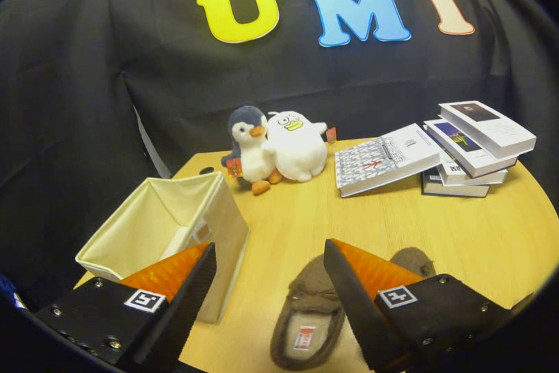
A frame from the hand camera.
### Can you tell how far the cream fabric storage box is from the camera in millimeters?
The cream fabric storage box sits about 455mm away.

### How wide does the white duck measure in millimeters?
Probably around 158mm.

### Of the two, the penguin and the brown slipper, which one is farther back?
Looks like the penguin.

### What's the distance to the white duck from the camera position in millimeters?
Approximately 533mm.

